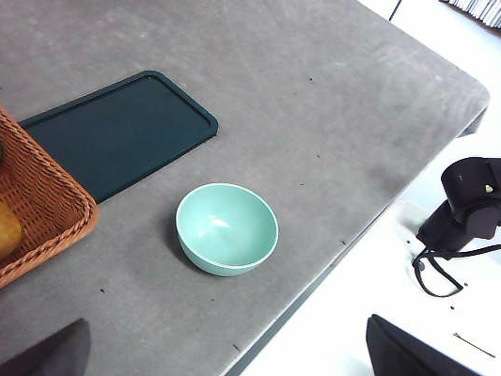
The left/right gap between the gripper fingers and the wicker basket @ x=56, y=211 measures 19.5 cm left.
The horizontal offset in the image from the tool tip to the bowl @ x=227, y=229 is 0.4 cm left.
The along-axis distance from the fingertips to the bowl @ x=227, y=229 works out to 40.6 cm.
